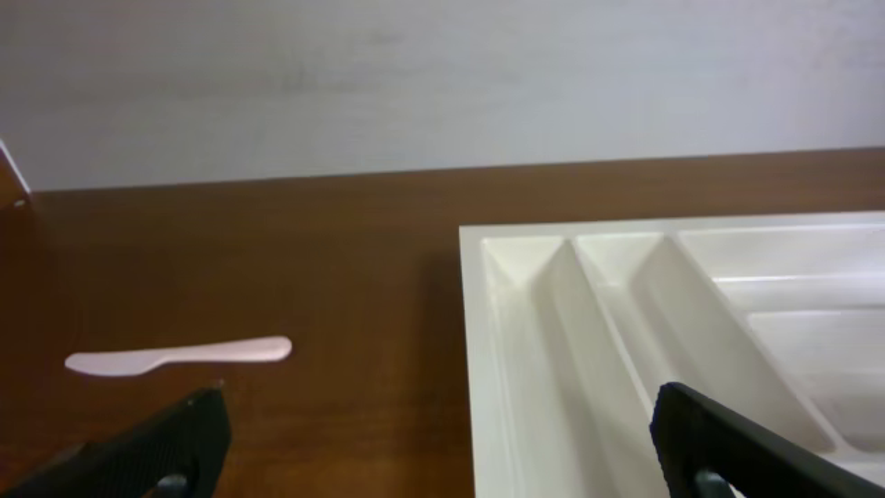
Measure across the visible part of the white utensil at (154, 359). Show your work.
Real size: about 16.9 cm
Opposite edges: (68, 367), (289, 348)
Apparent size = sqrt((289 - 68)^2 + (367 - 348)^2) = 222 px
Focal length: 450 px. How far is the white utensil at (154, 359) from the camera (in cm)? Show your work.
Distance from the camera = focal length * real size / apparent size = 450 * 16.9 / 222 = 34.3 cm
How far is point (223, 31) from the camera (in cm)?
52.3
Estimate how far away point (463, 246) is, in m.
0.36
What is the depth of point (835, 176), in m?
0.55
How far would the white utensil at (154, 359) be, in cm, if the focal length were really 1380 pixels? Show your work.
Distance from the camera = focal length * real size / apparent size = 1380 * 16.9 / 222 = 105.1 cm
